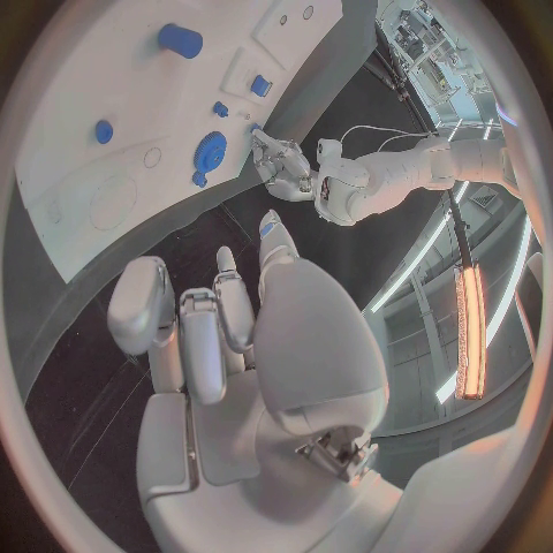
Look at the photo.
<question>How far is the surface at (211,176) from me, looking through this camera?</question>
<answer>27.6 centimetres.</answer>
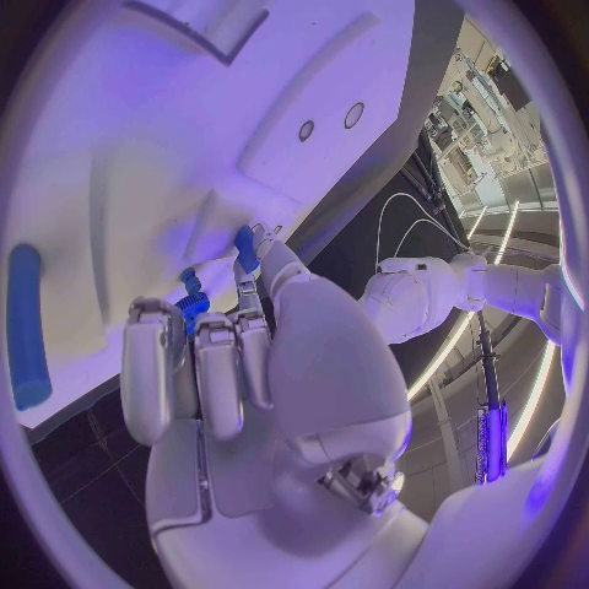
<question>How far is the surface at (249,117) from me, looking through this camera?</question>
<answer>6.4 centimetres.</answer>
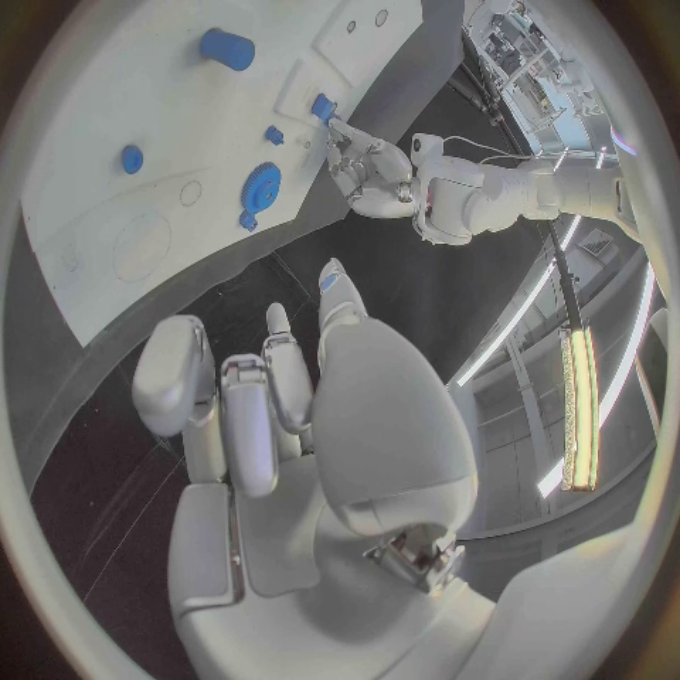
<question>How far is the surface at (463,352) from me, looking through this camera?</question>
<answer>108.1 centimetres.</answer>
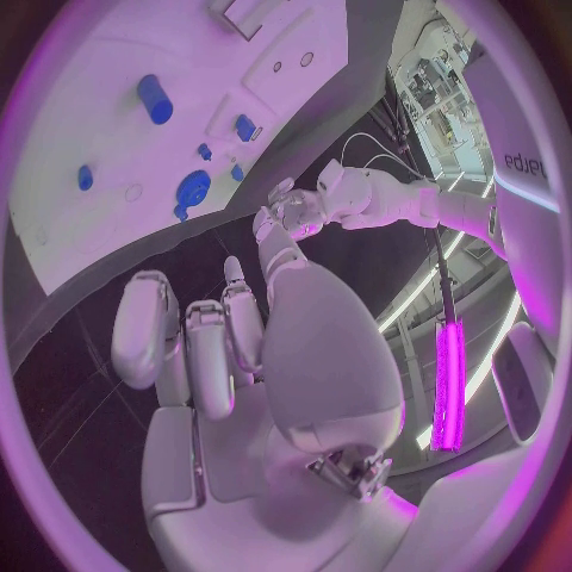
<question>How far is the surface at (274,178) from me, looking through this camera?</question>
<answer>49.4 centimetres.</answer>
